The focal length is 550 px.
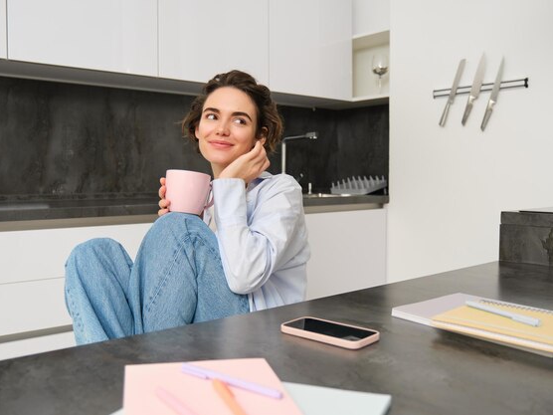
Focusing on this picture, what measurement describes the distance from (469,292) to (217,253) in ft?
1.57

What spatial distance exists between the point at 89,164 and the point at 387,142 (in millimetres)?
1634

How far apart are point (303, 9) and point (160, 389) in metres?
2.50

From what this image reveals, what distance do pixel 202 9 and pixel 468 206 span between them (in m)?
1.44

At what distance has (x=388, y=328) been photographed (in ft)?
2.30

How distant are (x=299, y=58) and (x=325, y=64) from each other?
0.61ft

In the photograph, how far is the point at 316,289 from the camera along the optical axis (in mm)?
2545

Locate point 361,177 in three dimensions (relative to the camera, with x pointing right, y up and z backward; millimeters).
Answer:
(503, 176, -3260)

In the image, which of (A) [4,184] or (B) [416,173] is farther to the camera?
(B) [416,173]

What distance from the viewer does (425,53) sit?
2.60 m

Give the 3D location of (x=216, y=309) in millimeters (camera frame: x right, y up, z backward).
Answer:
(-117, -198, -1072)

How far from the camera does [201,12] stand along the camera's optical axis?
7.55 feet

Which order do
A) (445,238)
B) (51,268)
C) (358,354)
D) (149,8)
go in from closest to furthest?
1. (358,354)
2. (51,268)
3. (149,8)
4. (445,238)

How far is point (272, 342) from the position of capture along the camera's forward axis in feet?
2.07

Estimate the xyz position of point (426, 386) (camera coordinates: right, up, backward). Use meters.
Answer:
(0.14, -0.17, -0.51)

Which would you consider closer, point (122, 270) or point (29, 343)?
point (122, 270)

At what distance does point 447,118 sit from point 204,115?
144 cm

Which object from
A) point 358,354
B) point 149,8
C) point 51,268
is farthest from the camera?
point 149,8

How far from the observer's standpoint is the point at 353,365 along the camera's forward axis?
0.56m

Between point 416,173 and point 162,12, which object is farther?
point 416,173

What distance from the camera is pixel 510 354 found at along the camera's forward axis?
606 millimetres

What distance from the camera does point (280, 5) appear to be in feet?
8.50

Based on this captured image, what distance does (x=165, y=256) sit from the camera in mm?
1038
